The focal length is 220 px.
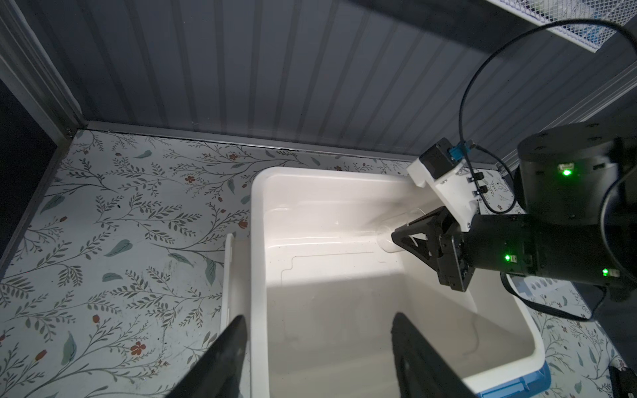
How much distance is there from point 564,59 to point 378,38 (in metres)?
0.454

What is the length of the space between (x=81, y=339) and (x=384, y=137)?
2.160ft

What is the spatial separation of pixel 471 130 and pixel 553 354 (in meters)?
0.523

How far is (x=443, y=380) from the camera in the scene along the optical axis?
0.203 ft

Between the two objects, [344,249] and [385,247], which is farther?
[385,247]

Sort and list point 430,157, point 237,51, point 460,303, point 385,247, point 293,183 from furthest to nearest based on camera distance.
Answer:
point 385,247 > point 237,51 > point 460,303 > point 293,183 > point 430,157

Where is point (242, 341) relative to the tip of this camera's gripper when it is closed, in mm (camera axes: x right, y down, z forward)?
(-29, 2, -6)

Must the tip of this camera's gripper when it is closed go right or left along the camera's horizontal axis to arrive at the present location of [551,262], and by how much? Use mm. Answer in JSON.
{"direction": "right", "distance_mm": 201}

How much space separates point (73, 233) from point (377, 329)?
0.481m

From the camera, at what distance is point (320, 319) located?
35.7cm

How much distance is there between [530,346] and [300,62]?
508 millimetres

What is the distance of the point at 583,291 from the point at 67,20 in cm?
123.8

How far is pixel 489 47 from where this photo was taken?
1.475ft

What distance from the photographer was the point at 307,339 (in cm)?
33.8

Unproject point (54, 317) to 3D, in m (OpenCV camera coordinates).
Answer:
(-0.322, 0.134, 0.271)

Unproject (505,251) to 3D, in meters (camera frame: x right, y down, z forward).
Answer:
(0.181, 0.048, 0.216)

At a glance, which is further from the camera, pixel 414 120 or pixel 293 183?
pixel 414 120

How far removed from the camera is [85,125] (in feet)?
1.413

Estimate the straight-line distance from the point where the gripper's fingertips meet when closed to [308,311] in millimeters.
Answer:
290

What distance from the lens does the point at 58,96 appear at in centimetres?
37.2

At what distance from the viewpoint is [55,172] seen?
0.352 m

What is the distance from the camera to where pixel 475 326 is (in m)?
0.317

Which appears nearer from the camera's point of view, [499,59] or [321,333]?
[321,333]

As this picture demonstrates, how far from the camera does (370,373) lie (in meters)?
0.343

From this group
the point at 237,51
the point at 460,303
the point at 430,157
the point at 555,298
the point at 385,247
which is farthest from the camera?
the point at 555,298

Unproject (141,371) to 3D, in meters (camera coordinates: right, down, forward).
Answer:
(-0.215, 0.196, 0.270)

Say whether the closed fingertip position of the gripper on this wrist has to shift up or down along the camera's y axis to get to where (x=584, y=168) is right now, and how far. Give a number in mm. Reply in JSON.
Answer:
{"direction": "up", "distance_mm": 71}
